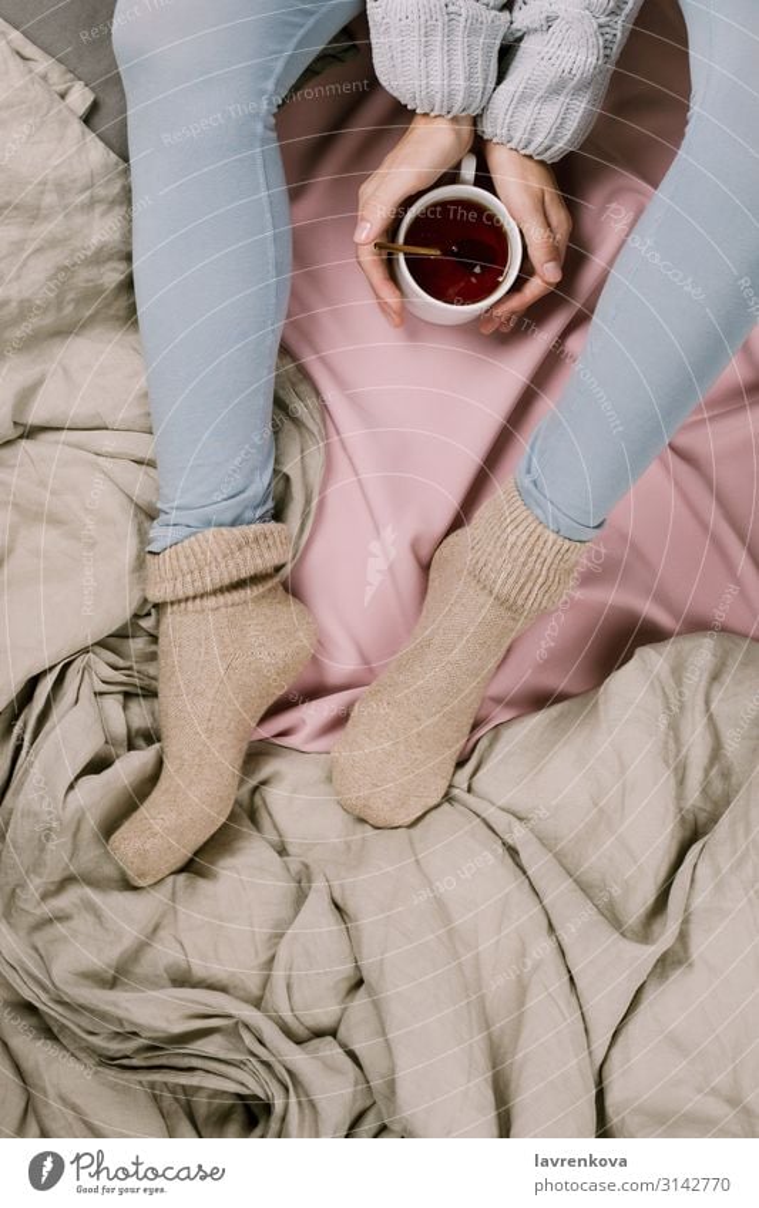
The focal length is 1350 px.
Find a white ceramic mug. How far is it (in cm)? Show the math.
Position in the image: (510, 232)
Edge pixels: (437, 322), (476, 157)
Size in the image = √((476 − 437)² + (322 − 157)²) = 170 px
True size ≈ 10.8 cm
Distance from the camera = focal length × true size ÷ size in the image = 1350 × 10.8 ÷ 170 = 85.8 cm
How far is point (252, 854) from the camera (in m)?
0.900
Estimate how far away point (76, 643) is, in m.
0.896
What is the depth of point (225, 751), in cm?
89.5
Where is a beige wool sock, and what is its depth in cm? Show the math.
Position in the image: (211, 683)
Edge pixels: (157, 880), (254, 524)
Size in the image = √((254 − 157)² + (880 − 524)²) = 369 px
True size ≈ 24.4 cm
Distance from the camera = focal length × true size ÷ size in the image = 1350 × 24.4 ÷ 369 = 89.3 cm
